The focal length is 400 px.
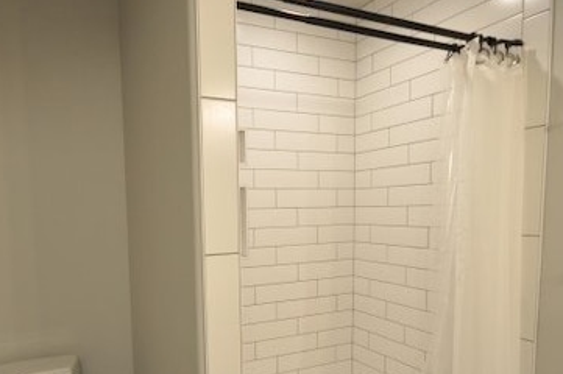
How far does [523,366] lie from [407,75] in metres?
1.41

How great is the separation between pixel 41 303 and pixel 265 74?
157 centimetres

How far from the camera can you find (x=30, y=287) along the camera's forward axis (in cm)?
163

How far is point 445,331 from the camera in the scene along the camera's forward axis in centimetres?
157

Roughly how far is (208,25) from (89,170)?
106cm

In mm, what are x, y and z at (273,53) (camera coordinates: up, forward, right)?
(685, 2232, -60)

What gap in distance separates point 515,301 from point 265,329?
3.80 feet

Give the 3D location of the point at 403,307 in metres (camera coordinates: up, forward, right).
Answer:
(-0.64, 2.11, 0.62)

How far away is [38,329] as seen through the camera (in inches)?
63.8

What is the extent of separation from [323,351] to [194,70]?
6.01 feet

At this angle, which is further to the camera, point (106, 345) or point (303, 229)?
point (303, 229)

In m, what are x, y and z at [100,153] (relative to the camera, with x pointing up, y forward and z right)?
(0.15, 1.81, -0.84)

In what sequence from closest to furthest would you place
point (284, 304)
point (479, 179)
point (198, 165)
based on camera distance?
point (198, 165), point (479, 179), point (284, 304)

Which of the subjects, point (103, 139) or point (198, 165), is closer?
point (198, 165)

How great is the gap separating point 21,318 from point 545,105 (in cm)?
226

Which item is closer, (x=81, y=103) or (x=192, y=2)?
(x=192, y=2)

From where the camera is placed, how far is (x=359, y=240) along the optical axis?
2.40 metres

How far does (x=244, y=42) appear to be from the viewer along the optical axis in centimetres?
214

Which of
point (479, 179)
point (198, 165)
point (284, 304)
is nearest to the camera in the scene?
point (198, 165)

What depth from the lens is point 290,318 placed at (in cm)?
220

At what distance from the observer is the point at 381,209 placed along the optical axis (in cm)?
228

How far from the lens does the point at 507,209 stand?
63.7 inches

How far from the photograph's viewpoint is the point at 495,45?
164 cm
